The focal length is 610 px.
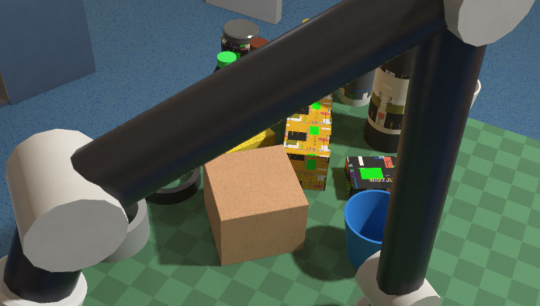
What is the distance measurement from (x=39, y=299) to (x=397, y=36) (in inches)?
11.61

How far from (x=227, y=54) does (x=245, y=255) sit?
0.34 meters

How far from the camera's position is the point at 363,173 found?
0.90 meters

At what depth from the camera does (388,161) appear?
0.92m

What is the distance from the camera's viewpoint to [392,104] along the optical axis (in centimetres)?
90.6

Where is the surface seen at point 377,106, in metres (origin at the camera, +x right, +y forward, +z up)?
(0.163, 0.927, 0.070)

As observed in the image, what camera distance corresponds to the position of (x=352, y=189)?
0.88 m

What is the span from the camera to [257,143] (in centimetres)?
93.6

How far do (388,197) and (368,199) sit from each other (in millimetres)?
25

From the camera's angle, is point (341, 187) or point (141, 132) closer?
point (141, 132)

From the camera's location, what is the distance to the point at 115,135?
0.40 m

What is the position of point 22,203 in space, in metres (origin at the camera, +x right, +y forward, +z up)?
(-0.153, 0.382, -0.031)

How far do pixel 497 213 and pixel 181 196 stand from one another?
457 mm

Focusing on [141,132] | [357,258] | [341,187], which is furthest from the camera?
[341,187]

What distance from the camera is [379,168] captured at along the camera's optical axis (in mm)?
904

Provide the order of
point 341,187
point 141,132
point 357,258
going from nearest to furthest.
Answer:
point 141,132 < point 357,258 < point 341,187

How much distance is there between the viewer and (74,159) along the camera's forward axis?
0.40m

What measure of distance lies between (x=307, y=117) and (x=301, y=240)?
20.2cm

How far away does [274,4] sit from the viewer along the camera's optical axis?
268.8cm

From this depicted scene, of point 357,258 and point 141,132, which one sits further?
point 357,258

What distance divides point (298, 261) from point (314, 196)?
0.12 meters

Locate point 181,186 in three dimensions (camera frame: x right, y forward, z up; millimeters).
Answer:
(-125, 866, -48)
